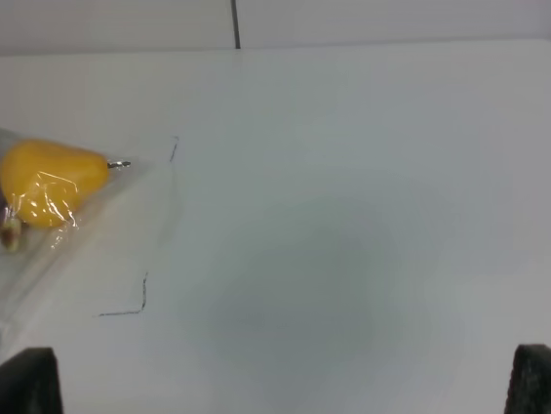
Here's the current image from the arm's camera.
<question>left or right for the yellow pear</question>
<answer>left</answer>
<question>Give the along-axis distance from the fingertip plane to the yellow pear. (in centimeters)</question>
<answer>37.9 cm</answer>
